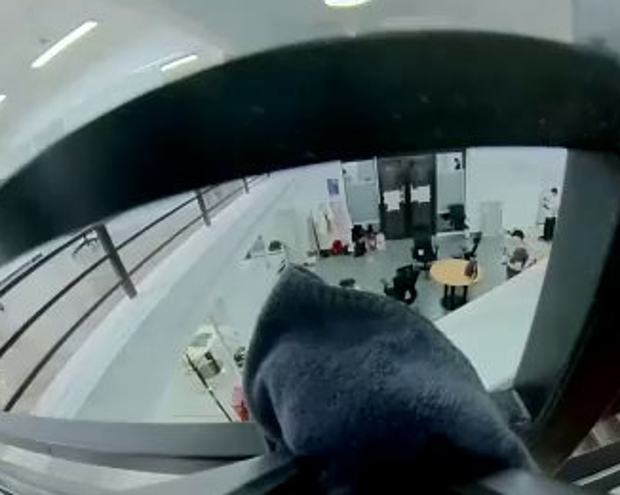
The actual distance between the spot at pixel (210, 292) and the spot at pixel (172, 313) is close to 0.58 m.
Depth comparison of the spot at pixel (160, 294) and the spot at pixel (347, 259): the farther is the spot at pixel (347, 259).
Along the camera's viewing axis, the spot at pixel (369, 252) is 8.44 m out.
